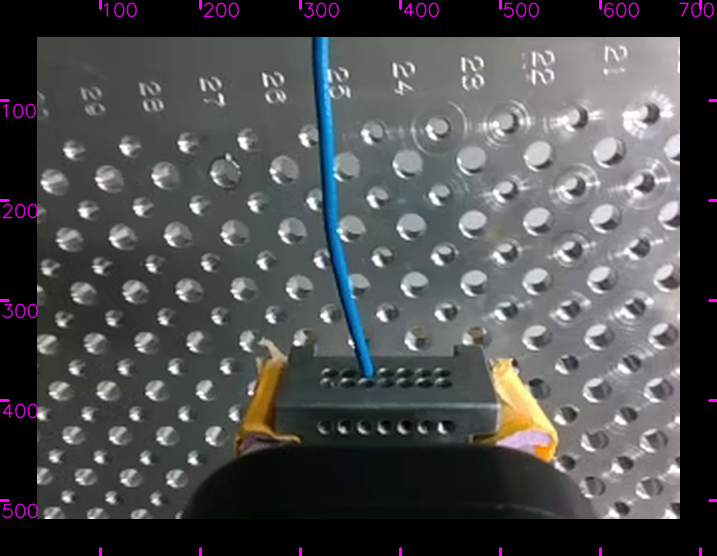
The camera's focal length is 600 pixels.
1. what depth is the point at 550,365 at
Around 205 mm
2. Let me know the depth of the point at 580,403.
Around 208 mm
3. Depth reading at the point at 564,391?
Around 207 mm
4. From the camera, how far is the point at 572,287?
Around 195 mm
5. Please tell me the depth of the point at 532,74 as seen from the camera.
Around 176 mm
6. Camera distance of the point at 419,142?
Around 187 mm
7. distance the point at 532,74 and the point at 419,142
Around 38 mm
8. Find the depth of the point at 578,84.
Around 176 mm
